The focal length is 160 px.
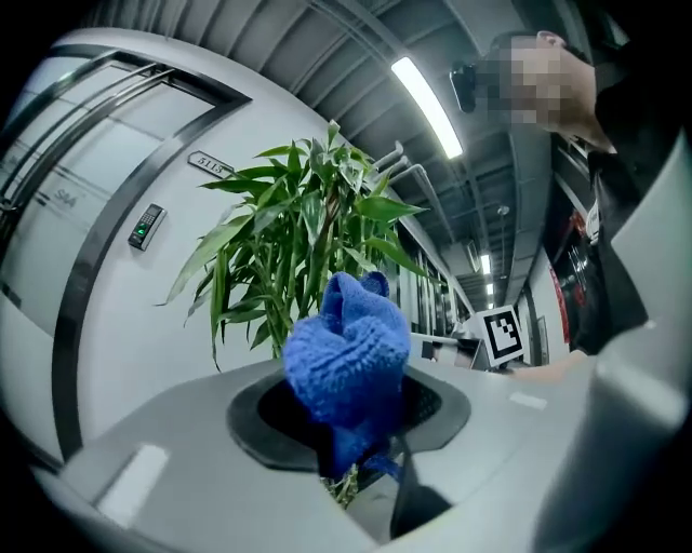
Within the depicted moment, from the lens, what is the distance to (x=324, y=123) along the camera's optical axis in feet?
4.864

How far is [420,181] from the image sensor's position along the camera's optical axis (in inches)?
71.35

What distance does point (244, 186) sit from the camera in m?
0.266

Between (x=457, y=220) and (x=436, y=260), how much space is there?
0.880 m

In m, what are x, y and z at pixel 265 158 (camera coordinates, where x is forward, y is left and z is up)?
(0.854, 0.504, 0.736)

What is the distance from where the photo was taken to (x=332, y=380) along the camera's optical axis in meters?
0.063

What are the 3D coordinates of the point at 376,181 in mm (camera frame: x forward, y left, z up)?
(1831, -397, 1123)

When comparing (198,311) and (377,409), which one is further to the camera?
(198,311)

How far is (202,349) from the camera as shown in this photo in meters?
0.466

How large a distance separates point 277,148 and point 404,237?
6.680 ft

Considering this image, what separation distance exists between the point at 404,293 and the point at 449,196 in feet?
5.902

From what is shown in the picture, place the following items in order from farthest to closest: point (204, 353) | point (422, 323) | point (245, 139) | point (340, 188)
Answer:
point (422, 323) → point (245, 139) → point (204, 353) → point (340, 188)

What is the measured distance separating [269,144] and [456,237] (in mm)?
3530

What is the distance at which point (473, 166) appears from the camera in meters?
1.693

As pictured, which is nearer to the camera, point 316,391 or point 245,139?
point 316,391

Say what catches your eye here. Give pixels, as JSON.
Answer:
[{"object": "plant", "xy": [292, 253]}]

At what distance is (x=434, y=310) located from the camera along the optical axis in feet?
8.106

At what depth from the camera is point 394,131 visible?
1.577 meters
